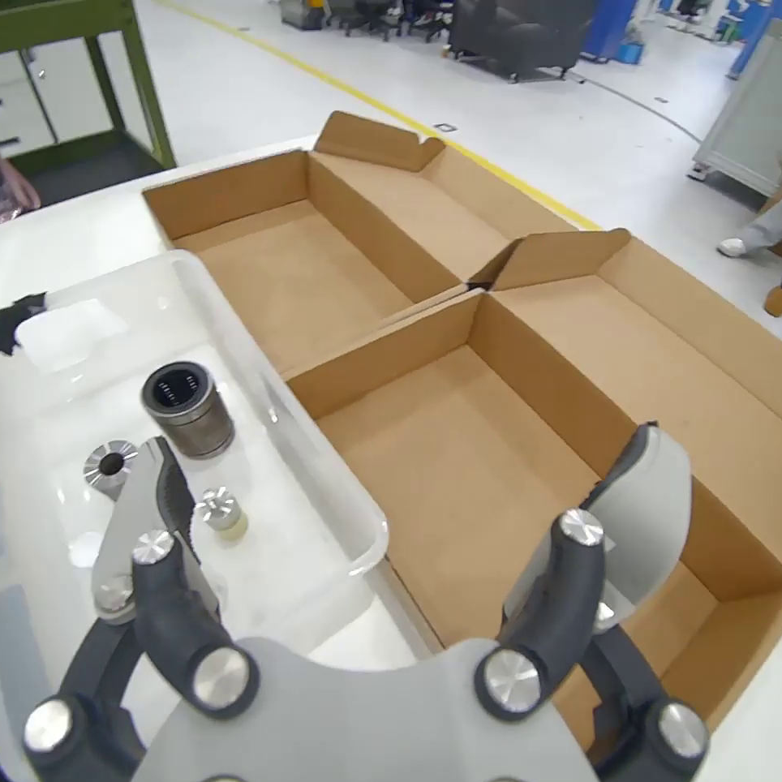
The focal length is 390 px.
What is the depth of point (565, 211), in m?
1.722
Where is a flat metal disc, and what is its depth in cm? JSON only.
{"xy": [107, 464], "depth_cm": 27.1}
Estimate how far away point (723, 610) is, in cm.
26.8
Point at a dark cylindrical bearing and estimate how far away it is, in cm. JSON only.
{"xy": [189, 409], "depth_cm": 27.2}
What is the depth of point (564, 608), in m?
0.069
